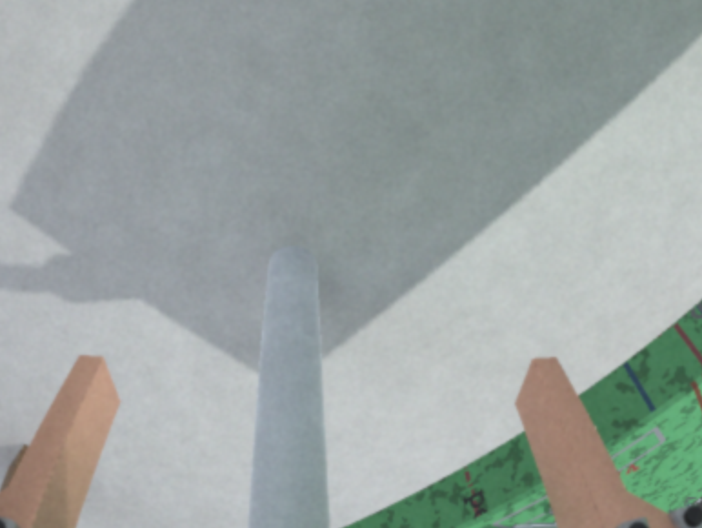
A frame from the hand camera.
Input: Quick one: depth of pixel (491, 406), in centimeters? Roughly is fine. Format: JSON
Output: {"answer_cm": 117}
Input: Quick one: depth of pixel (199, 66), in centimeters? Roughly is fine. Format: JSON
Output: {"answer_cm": 66}
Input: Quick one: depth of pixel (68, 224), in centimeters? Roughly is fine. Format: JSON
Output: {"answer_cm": 78}
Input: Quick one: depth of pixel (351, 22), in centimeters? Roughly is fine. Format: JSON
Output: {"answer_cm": 65}
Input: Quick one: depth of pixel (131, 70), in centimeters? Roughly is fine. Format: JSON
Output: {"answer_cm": 64}
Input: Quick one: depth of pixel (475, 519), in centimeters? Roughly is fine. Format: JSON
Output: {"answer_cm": 18}
